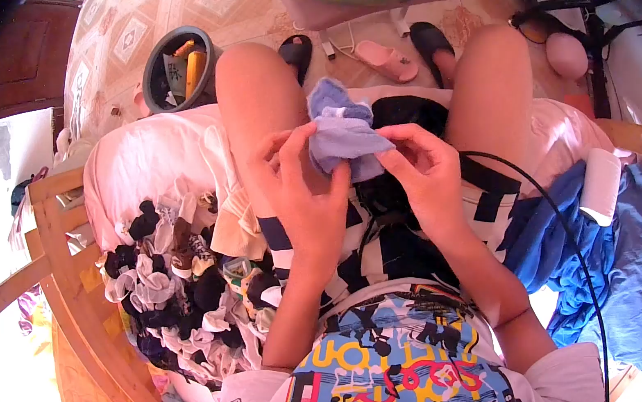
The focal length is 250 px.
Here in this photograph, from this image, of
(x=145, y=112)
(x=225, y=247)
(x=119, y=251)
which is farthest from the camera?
(x=145, y=112)

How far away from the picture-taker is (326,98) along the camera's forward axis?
251 millimetres

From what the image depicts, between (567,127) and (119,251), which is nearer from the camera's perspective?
(567,127)

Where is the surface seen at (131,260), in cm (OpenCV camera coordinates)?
(-54.9, 15.6, 55.9)

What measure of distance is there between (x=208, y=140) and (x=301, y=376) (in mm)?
471

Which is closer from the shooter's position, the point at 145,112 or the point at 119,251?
the point at 119,251

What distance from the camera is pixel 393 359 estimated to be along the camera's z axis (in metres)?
0.240

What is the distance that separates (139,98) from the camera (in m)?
0.841

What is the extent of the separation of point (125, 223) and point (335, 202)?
0.678 metres

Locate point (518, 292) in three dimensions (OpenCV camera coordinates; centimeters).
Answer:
(28.1, 12.5, 25.9)

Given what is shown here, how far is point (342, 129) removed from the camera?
0.226 metres

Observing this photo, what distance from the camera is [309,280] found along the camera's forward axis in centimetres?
27.8

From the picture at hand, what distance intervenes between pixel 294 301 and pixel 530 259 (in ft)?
1.482

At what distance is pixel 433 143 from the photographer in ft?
0.714

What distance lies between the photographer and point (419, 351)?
23.5 cm

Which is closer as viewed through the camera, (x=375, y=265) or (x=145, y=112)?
(x=375, y=265)

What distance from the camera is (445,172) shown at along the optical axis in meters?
0.217

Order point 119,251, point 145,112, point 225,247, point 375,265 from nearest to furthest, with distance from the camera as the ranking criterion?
point 375,265 → point 225,247 → point 119,251 → point 145,112

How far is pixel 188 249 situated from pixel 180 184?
15.6 cm

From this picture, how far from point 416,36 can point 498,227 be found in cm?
71.6

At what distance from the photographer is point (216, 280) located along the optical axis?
19.92 inches

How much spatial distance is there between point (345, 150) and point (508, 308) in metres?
0.309

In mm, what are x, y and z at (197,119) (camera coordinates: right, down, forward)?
(-287, -192, 516)
